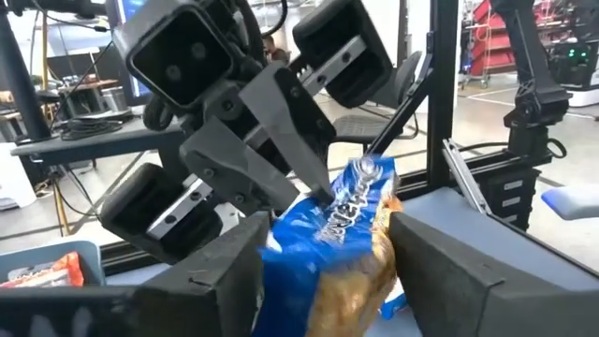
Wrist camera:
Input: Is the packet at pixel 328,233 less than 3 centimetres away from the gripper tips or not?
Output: yes
